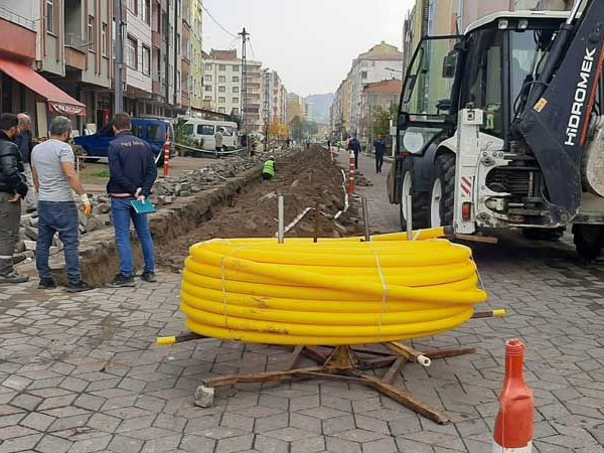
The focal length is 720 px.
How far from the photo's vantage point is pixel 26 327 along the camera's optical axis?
595 cm

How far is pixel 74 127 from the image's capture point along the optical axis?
3556 centimetres

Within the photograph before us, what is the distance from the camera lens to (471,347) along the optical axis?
5419 millimetres

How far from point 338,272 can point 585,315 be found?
138 inches

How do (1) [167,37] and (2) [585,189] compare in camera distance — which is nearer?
(2) [585,189]

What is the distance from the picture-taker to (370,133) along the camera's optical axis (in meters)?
78.3

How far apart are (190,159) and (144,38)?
9.78 metres

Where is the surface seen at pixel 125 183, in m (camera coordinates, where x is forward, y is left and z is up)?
(7.42, 1.80, 0.44)

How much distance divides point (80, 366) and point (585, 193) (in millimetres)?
6123

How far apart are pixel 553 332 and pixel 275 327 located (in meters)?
2.99

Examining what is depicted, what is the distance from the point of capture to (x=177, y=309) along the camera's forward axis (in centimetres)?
675

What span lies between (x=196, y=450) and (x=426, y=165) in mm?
7214

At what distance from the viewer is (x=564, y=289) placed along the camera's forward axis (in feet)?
26.0

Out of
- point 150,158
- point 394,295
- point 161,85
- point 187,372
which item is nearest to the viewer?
point 394,295

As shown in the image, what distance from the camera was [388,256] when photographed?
14.7 ft

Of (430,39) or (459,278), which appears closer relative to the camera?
(459,278)

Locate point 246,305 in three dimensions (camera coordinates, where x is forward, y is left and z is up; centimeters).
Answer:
(432, 33, -47)

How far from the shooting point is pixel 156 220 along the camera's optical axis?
1154cm

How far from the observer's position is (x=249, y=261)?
171 inches

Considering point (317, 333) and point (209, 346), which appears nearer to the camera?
point (317, 333)

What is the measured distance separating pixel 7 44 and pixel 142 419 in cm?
2129

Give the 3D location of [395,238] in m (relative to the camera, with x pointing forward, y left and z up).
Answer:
(5.63, -0.73, -0.09)

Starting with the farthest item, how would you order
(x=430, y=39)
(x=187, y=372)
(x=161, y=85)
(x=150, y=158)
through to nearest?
(x=161, y=85) > (x=430, y=39) > (x=150, y=158) > (x=187, y=372)
